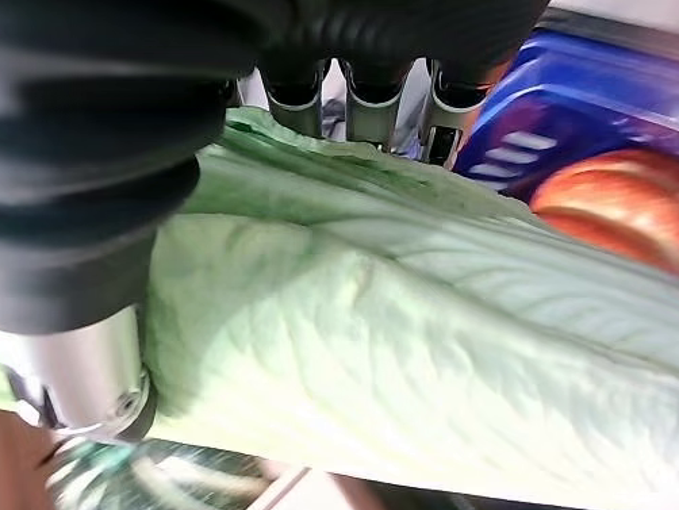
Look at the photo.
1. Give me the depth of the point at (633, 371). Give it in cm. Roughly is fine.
10 centimetres.
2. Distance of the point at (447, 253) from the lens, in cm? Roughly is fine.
10 centimetres.
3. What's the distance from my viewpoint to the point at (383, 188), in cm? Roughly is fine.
11 centimetres.
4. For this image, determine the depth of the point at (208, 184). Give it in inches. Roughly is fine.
4 inches.
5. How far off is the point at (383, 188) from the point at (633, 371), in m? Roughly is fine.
0.07 metres.
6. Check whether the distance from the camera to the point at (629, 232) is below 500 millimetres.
Yep.
